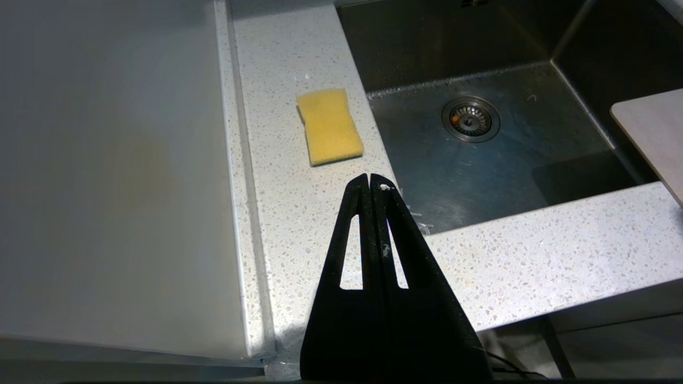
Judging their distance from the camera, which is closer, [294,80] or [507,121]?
[294,80]

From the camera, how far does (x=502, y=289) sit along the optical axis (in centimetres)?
33.4

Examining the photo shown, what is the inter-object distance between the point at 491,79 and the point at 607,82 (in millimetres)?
203

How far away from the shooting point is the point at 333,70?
0.466 m

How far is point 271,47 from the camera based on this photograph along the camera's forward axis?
48.9 centimetres

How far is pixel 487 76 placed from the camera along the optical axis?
0.741 m

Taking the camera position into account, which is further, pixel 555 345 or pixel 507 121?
pixel 555 345

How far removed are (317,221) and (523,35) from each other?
0.617m

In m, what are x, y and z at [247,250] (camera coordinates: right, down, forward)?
(-0.087, 0.048, 0.311)

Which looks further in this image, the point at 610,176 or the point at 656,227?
the point at 610,176

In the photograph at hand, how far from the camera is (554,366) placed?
1060 millimetres

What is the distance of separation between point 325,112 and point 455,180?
1.117 ft

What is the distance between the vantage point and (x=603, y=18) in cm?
61.6

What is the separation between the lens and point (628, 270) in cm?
34.1

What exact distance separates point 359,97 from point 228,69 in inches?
6.45

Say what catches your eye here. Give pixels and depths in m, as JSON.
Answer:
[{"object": "sponge", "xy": [329, 126], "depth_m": 0.391}]

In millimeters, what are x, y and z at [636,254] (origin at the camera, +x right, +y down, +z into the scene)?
(296, 58, 348)

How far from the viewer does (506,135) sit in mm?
680
